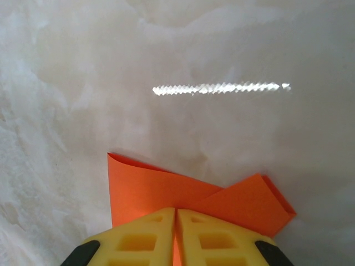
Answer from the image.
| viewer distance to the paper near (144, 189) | 9.0 centimeters |
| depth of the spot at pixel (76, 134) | 11.0 centimeters |
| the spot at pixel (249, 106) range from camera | 6.2 centimeters |
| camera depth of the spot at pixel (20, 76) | 12.2 centimeters |
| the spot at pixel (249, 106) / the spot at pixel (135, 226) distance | 5.3 centimeters |
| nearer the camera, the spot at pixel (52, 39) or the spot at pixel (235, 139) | the spot at pixel (235, 139) |
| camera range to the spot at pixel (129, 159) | 9.5 centimeters |
